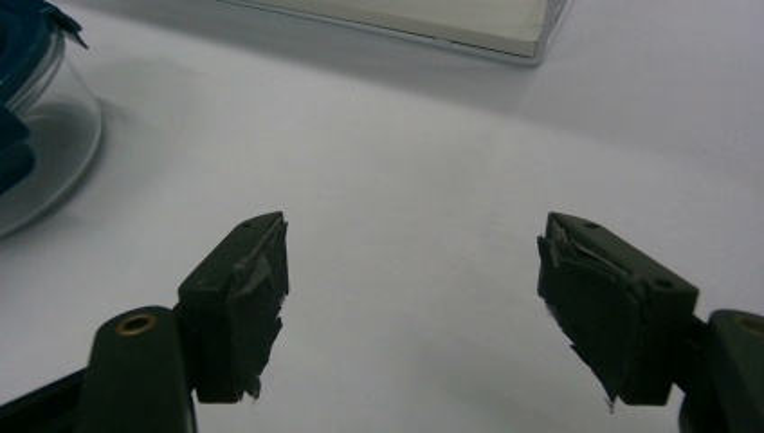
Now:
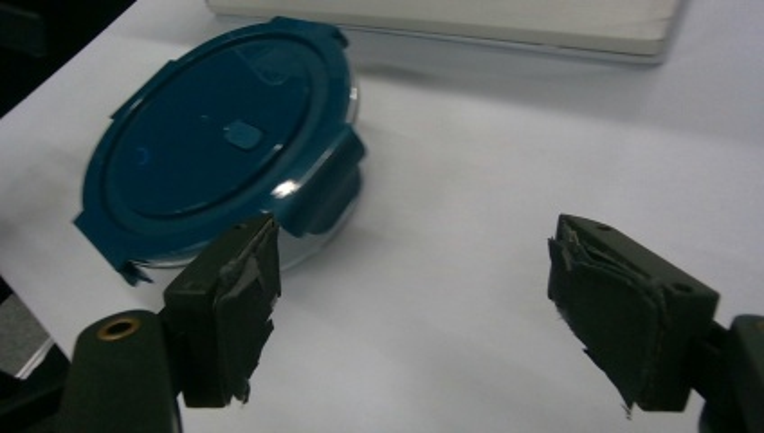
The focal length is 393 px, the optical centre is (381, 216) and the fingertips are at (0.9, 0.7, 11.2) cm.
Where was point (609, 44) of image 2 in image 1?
[493, 42]
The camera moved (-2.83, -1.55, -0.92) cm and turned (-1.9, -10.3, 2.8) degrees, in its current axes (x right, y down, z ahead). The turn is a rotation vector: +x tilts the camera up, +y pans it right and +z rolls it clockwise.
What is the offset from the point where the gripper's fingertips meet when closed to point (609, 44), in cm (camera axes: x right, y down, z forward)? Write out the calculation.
Match in image 1: (493, 42)
Lens distortion: small
With the camera's turn undone = (493, 42) rotated by (1.9, 10.3, -2.8) degrees = (567, 6)
Disparity in x = 567 − 609 = -42 px
Pixels from centre = 567 − 381 = 186 px
Depth = (focal length × move right − pixels from centre × move ahead) / disparity = (393 × (-2.83) − 186 × (-0.92)) / (-42) = (-1112.19 − (-171.12)) / (-42) = -941.07 / (-42) = 22.4 cm
Right of the camera ≈ 13.2 cm
Down from the camera ≈ -9.9 cm
Offset = (right, down, depth) − fingertips = (13.2, -9.9, 22.4) − (0.9, 0.7, 11.2) = (12.3, -10.6, 11.2) cm
Between the fingers? no
